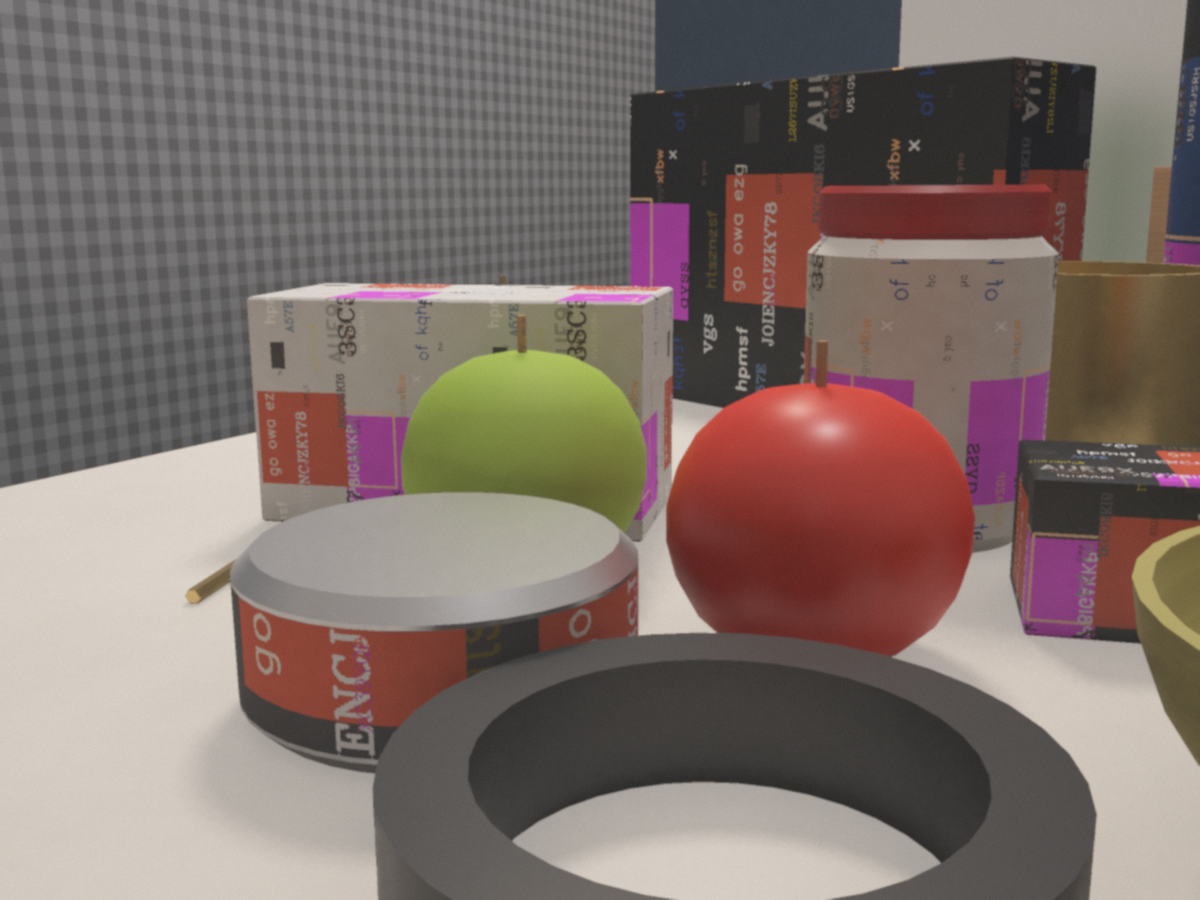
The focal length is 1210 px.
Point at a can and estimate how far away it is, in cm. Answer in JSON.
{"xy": [413, 608], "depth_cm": 21.6}
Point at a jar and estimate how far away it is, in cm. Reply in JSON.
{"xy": [943, 318], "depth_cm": 33.7}
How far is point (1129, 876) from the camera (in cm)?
19.1
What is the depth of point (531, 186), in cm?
100.3
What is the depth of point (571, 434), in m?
0.308
